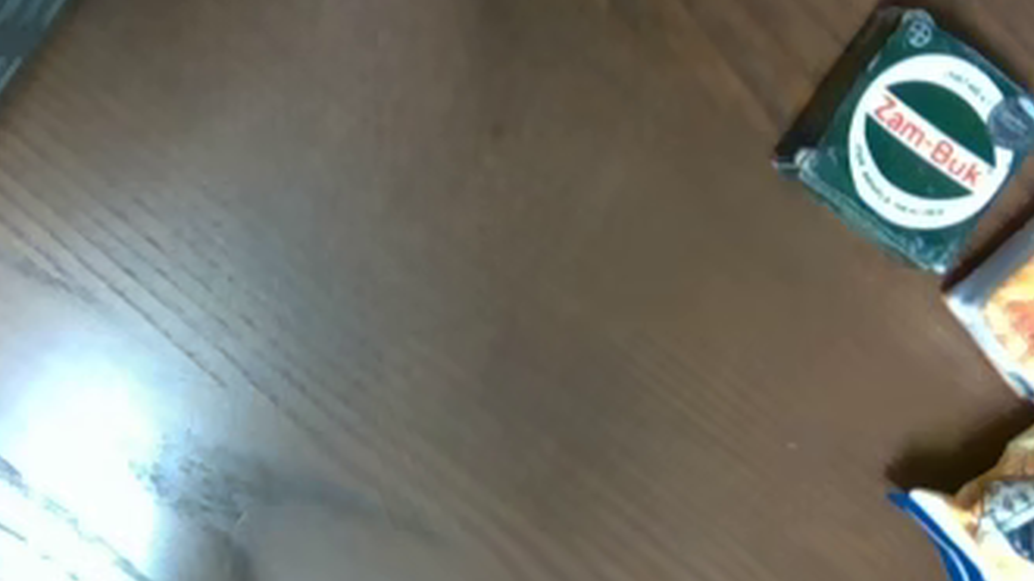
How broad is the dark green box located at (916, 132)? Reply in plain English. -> The true width of the dark green box located at (916, 132) is 6.5 cm.
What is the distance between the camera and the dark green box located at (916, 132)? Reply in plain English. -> From the lens, the dark green box located at (916, 132) is about 32.7 cm away.
